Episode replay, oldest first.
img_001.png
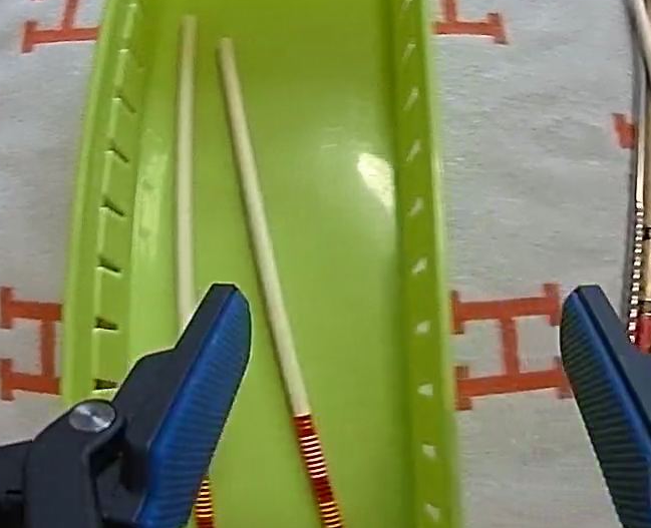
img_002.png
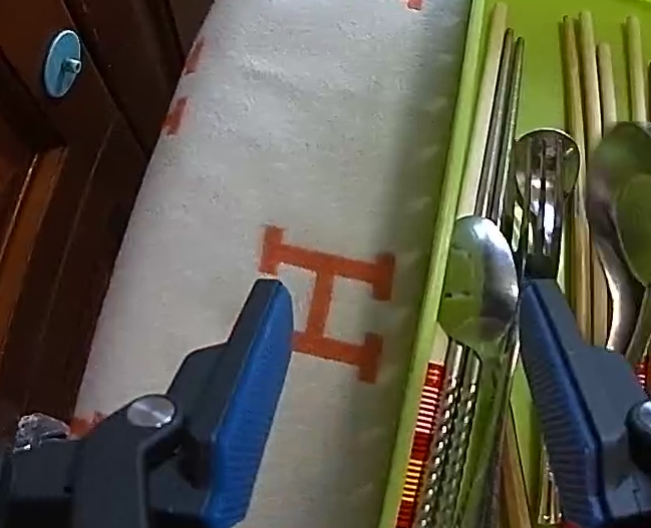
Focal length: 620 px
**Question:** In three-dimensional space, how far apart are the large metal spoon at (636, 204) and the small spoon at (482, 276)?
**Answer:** 6.0 centimetres

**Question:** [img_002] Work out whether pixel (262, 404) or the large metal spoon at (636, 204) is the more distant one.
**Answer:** the large metal spoon at (636, 204)

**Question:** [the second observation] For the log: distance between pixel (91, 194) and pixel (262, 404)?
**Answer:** 33.7 centimetres

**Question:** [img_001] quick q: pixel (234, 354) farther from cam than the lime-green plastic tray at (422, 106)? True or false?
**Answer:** false

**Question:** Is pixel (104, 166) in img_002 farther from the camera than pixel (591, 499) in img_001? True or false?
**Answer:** true

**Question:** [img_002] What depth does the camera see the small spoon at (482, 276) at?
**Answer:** 20.1 centimetres

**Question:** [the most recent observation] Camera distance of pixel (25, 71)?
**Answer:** 27.2 centimetres

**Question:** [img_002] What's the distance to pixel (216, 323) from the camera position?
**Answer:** 20.7 centimetres

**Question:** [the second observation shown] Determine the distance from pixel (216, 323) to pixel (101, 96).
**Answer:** 23.1 centimetres

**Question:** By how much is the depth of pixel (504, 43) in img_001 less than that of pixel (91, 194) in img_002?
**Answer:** 14.8 centimetres

